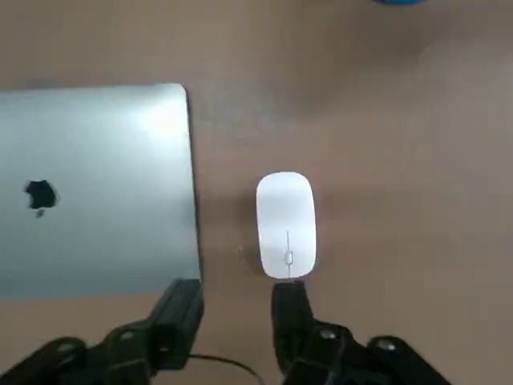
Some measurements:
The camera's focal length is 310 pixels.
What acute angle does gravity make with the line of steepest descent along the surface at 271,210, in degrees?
89
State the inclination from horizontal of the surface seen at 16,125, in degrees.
1
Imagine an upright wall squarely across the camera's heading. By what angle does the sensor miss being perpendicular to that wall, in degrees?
7
